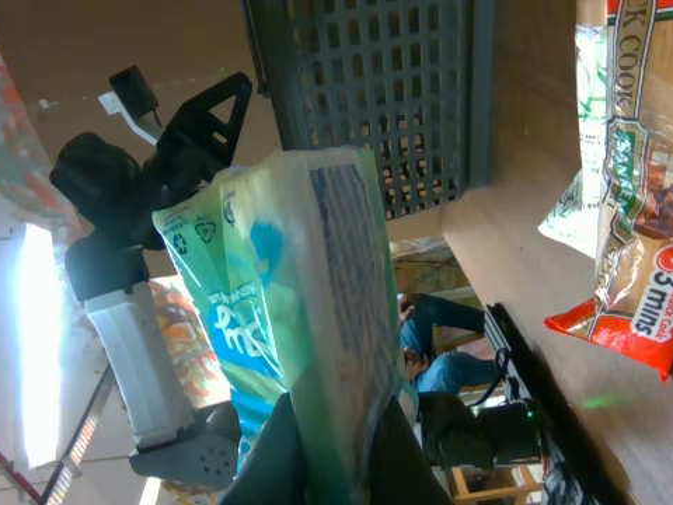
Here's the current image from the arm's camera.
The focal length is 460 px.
### Please report the distance between the lens and the spot at pixel (543, 107).
0.455 metres.

### Is the camera more than 1 metre away from the spot at pixel (9, 184)? (yes/no)
Yes.

### Compute the depth of the spot at pixel (589, 372) in camera coordinates.
0.448 metres.

### Would you say the spot at pixel (663, 307) sits under 0.18 metres away from the camera? (yes/no)
No.

### I'm checking: the spot at pixel (25, 465) further than 6 metres from the camera? (yes/no)
No.

